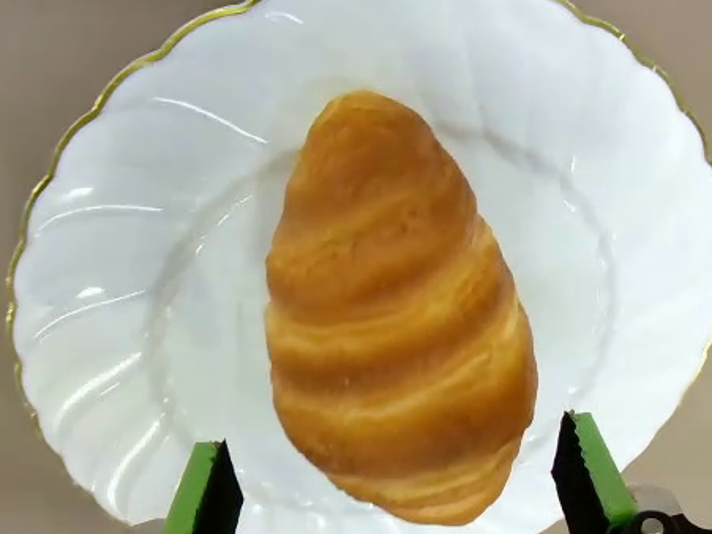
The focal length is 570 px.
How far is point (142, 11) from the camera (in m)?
0.117
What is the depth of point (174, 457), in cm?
17.4
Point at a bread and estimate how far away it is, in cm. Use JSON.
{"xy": [401, 343], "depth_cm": 12.2}
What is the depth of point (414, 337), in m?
0.122
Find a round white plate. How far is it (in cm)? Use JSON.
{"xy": [138, 283], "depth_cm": 14.0}
